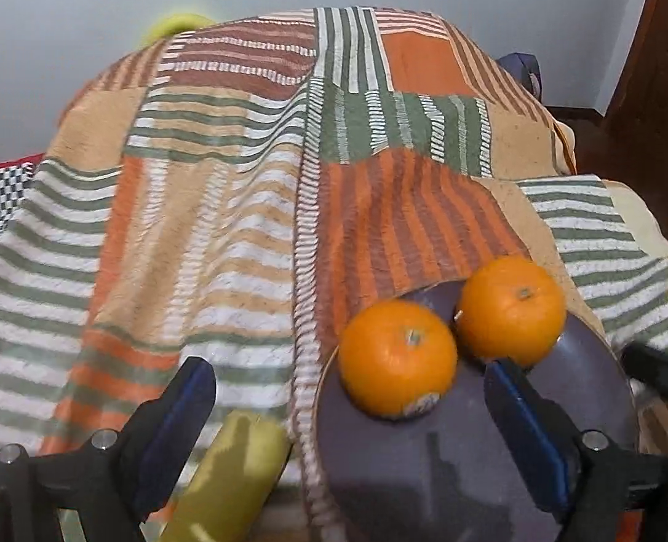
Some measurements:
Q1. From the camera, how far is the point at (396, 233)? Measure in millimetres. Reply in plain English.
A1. I'd say 291 mm.

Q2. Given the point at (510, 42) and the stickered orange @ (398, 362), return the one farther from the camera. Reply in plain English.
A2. Probably the point at (510, 42).

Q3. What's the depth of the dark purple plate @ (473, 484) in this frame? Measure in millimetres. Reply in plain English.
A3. Roughly 171 mm.

